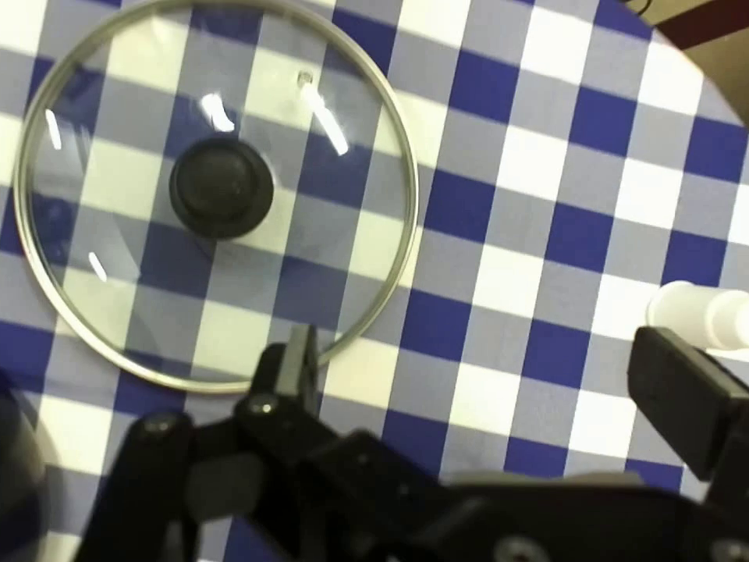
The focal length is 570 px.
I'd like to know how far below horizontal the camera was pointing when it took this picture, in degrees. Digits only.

84

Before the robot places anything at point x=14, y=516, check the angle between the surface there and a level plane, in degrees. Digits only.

84

